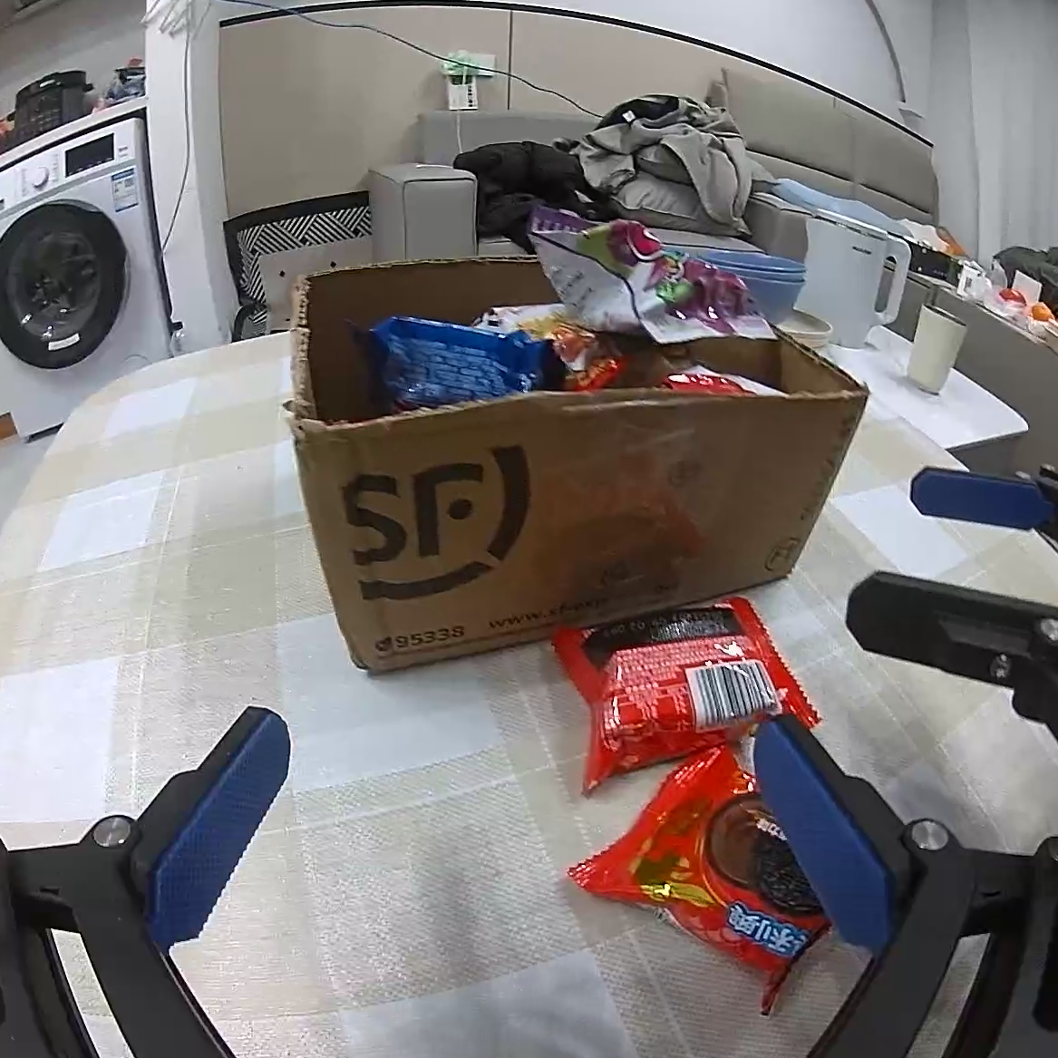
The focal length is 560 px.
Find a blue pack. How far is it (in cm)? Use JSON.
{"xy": [456, 365], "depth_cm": 18.8}
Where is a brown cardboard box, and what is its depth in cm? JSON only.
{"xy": [565, 519], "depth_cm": 19.3}
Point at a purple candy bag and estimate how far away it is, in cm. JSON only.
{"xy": [646, 284], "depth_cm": 21.5}
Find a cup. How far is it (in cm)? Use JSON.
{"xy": [934, 347], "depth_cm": 75.7}
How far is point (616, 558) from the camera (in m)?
0.214
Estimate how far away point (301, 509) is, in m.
0.316
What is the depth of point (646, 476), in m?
0.190
